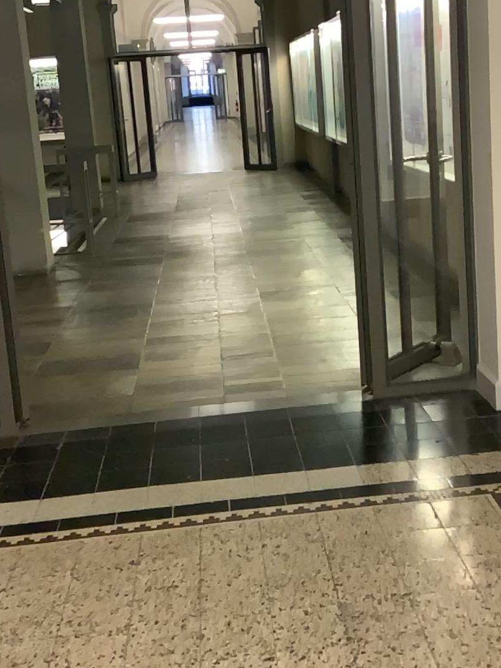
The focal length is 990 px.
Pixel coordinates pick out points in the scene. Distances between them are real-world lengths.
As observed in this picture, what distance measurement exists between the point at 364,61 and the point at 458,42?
0.43 metres

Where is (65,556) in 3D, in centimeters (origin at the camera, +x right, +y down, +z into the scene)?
(-60, 72, 334)

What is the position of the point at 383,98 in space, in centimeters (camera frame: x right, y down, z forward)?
(60, -107, 442)

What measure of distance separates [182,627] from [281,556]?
1.56 feet

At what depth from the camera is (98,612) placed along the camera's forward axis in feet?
9.78

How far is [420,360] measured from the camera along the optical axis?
194 inches

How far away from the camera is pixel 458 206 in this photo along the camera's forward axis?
15.7 ft

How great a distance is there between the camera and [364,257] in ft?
14.7

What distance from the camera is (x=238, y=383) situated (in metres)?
4.95

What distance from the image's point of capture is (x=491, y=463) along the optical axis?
12.5ft

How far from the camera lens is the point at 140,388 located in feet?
16.3

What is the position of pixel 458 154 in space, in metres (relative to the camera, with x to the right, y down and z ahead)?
(0.99, -0.85, 4.64)

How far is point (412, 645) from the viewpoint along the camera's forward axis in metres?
2.67

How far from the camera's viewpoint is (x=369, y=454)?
4031mm
